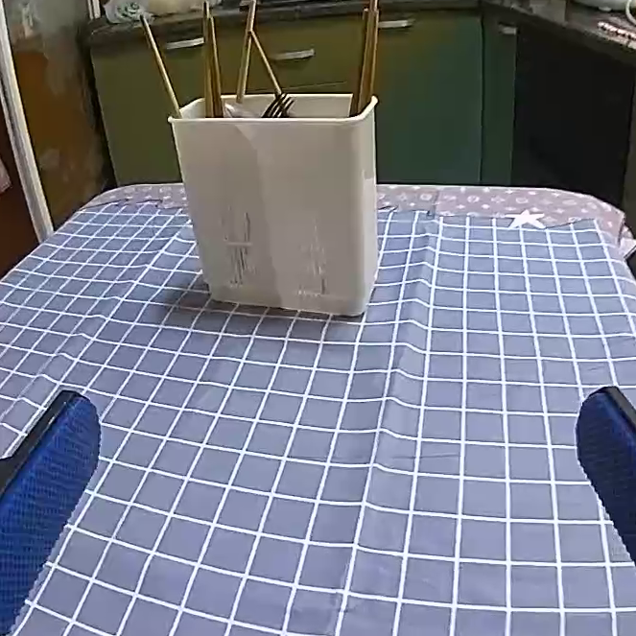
Operator: Is the white utensil holder at (279, 195) more than 30 cm in width?
Robot: No.
Operator: I'd like the distance from the camera to the blue checked cloth at (338, 597).
Robot: Approximately 24.7 cm.
Operator: Distance between the blue checked cloth at (338, 597) and the white utensil holder at (279, 195) please
Robot: Approximately 26.5 cm.
